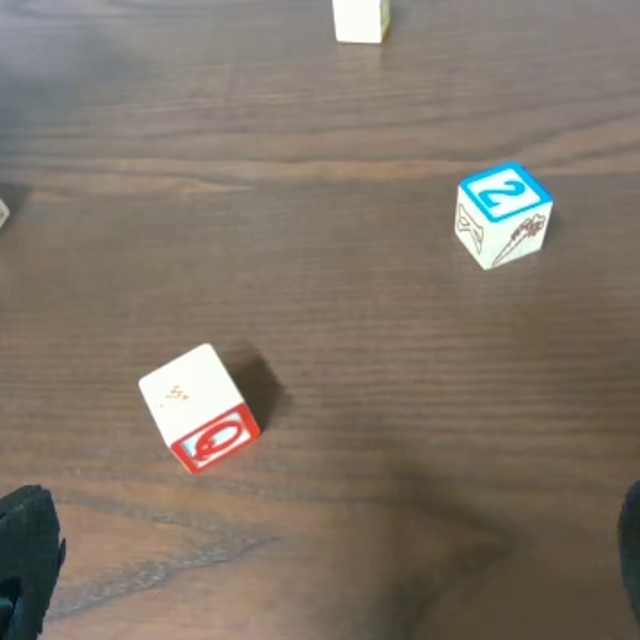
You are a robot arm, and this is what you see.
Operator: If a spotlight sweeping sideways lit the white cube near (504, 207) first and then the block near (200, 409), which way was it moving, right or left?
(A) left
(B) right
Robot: A
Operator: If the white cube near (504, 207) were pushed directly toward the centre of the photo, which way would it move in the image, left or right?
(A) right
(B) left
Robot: B
